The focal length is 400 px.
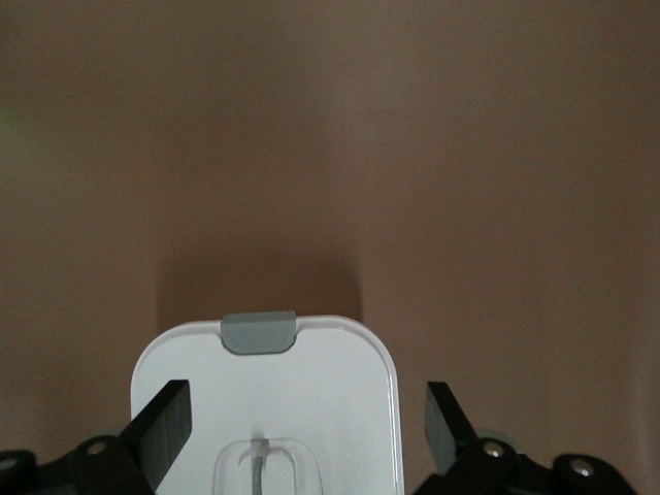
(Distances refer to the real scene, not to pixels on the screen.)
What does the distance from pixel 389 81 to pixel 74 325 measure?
506 millimetres

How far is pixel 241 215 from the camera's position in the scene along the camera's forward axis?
506 mm

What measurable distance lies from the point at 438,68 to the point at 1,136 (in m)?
0.566

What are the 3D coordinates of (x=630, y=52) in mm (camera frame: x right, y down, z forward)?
(383, -258, 512)

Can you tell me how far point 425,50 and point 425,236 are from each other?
0.790ft

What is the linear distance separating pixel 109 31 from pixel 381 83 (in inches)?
13.99

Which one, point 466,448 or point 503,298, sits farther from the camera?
point 503,298

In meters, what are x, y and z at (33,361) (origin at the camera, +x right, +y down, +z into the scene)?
(-0.378, 0.138, 0.500)

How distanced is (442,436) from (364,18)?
0.528 m

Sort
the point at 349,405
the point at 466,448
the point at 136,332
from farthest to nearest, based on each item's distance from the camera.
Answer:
the point at 136,332, the point at 349,405, the point at 466,448

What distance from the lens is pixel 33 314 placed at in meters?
0.502

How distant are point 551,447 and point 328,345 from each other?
14.25 inches

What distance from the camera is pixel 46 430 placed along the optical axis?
0.498 m

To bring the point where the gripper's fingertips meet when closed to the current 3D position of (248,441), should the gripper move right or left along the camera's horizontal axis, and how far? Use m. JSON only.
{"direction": "left", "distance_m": 0.064}

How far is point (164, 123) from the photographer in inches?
19.99

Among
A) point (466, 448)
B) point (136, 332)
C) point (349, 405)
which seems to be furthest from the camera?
point (136, 332)

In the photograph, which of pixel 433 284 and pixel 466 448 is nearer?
pixel 466 448

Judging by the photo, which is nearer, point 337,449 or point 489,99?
point 337,449

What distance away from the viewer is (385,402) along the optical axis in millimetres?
346

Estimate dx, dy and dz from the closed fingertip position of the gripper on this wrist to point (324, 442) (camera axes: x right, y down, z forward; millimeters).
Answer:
(3, 104, 183)

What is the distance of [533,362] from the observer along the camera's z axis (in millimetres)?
504

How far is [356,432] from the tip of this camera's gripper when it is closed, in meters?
0.208

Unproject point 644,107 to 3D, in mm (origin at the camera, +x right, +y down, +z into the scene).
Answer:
(400, -186, 511)

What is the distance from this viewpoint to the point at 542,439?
0.503 metres

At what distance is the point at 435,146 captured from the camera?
50.9 centimetres

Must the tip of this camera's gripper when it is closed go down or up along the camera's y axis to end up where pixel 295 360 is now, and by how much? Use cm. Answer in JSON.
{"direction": "down", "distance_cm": 3.2}

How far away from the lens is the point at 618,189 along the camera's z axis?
1.669 feet
